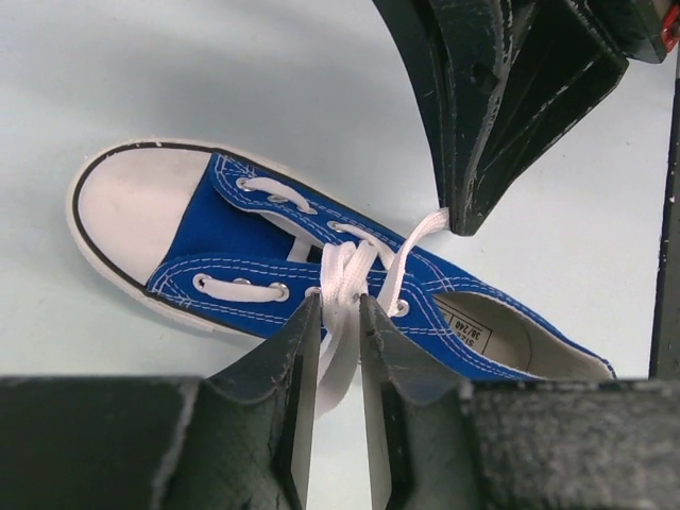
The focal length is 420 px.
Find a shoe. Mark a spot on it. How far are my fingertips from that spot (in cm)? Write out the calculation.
Where the fingertips would meet: at (338, 307), depth ~ 14.9 cm
Shoe: at (208, 233), depth ~ 18.2 cm
Forward = object depth - fingertip depth = 18.2 - 14.9 = 3.3 cm
Right of the fingertips ~ -5.7 cm
Down from the fingertips ~ -2.9 cm
Total distance = sqrt(forward**2 + right**2 + down**2) = sqrt(3.3**2 + (-5.7)**2 + (-2.9)**2) = 7.2 cm
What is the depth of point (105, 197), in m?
0.18
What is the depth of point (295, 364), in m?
0.09
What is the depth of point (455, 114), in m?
0.13
